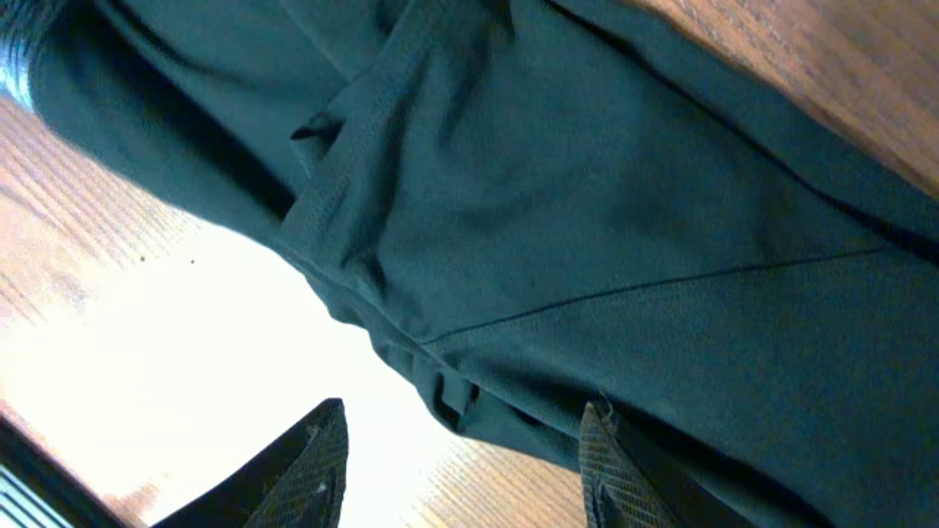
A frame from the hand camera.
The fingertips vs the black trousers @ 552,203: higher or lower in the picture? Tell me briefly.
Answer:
In the picture, the fingertips appear lower than the black trousers @ 552,203.
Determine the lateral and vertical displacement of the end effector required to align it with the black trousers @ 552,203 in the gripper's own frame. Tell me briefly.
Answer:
That's 1.4 inches to the right and 0.5 inches up.
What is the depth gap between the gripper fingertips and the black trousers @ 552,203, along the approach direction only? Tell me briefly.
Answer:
Approximately 4.5 inches.
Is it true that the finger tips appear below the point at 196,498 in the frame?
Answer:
No.
